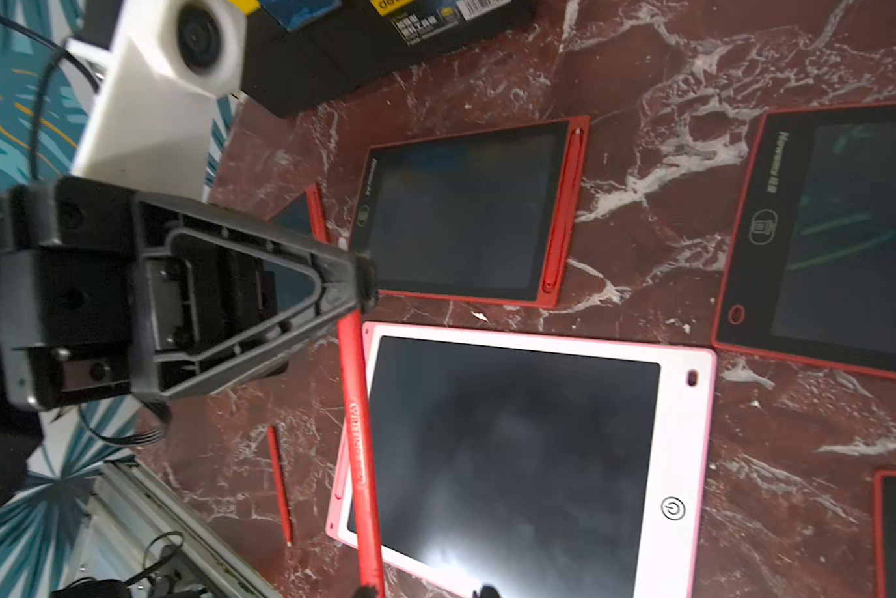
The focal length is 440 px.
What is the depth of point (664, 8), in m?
0.325
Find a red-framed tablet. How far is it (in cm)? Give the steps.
Pixel: (464, 208)
Endpoints: (459, 299), (474, 131)
Size in pixels = sqrt((474 - 459)^2 + (299 - 131)^2) = 169 px
True size ≈ 14.3 cm
Distance from the camera = focal length * true size / size in pixels = 440 * 14.3 / 169 = 37.2 cm
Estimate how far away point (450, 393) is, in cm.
36.1
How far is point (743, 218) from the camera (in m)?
0.273
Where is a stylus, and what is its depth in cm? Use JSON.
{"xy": [274, 450], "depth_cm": 45.9}
